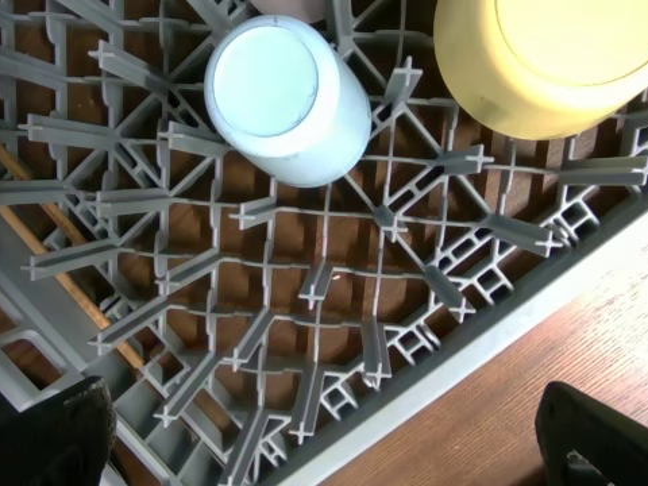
which way to nudge the arm for the yellow bowl at <546, 61>, left or right
My answer: right.
Estimate how far from the lens the yellow bowl at <546, 61> is. [cm]
I'd estimate 19.6 cm.
